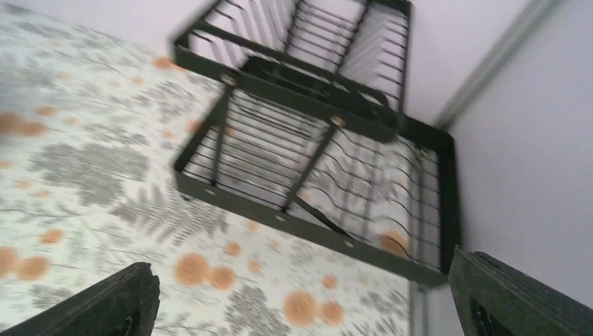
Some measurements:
1. Give the depth of the dish rack seen at (279, 218) relative to the camera.
394 mm.
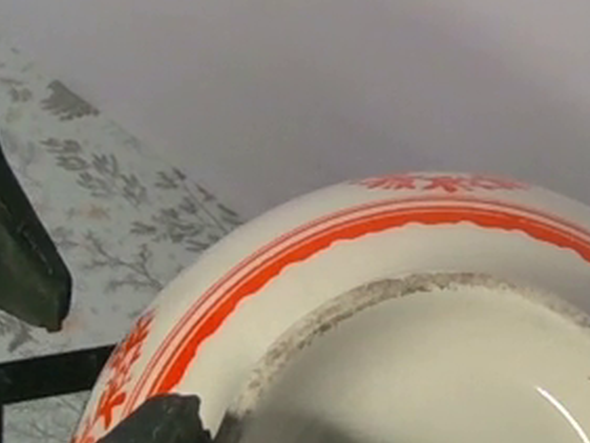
2. Give the depth of pixel (570, 173) relative to the camera.
424 mm.
